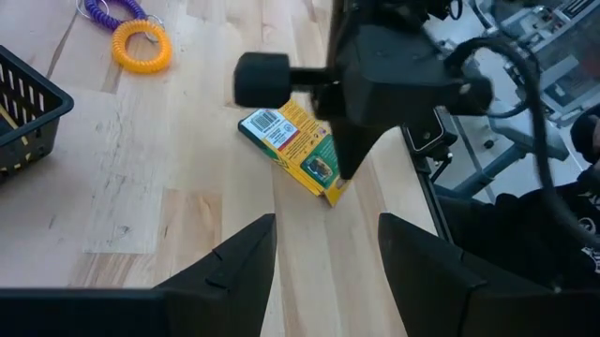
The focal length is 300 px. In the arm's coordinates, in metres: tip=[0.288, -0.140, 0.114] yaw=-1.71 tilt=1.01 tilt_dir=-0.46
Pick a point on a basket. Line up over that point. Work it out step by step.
Basket: pixel (34, 102)
Going straight down, the gripper lands at: (233, 294)
Error right in the picture ≈ -0.142 m
Error up in the picture ≈ 0.088 m
Picture right, in the arm's axes = (cos(yaw), sin(yaw)) = (cos(-1.71), sin(-1.71)) = (-0.139, -0.990)
Picture up, in the arm's axes = (-sin(yaw), cos(yaw)) = (0.990, -0.139)
Move = error right * picture right + error up * picture up = -0.142 * (-0.139, -0.990) + 0.088 * (0.990, -0.139) = (0.107, 0.128) m
New position = tip + move = (0.288, -0.140) + (0.107, 0.128) = (0.395, -0.012) m
Length of the move = sqrt(0.107^2 + 0.128^2) = 0.167 m
Already lined up (within 0.02 m)? 0.167 >= 0.02, so no
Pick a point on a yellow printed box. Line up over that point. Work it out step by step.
Yellow printed box: pixel (291, 136)
Going straight down, the gripper lands at: (233, 294)
Error right in the picture ≈ 0.036 m
Error up in the picture ≈ 0.147 m
Picture right, in the arm's axes = (cos(yaw), sin(yaw)) = (cos(-1.71), sin(-1.71)) = (-0.139, -0.990)
Picture up, in the arm's axes = (-sin(yaw), cos(yaw)) = (0.990, -0.139)
Move = error right * picture right + error up * picture up = 0.036 * (-0.139, -0.990) + 0.147 * (0.990, -0.139) = (0.141, -0.056) m
New position = tip + move = (0.288, -0.140) + (0.141, -0.056) = (0.429, -0.196) m
Length of the move = sqrt(0.141^2 + (-0.056)^2) = 0.152 m
Already lined up (within 0.02 m)? 0.152 >= 0.02, so no
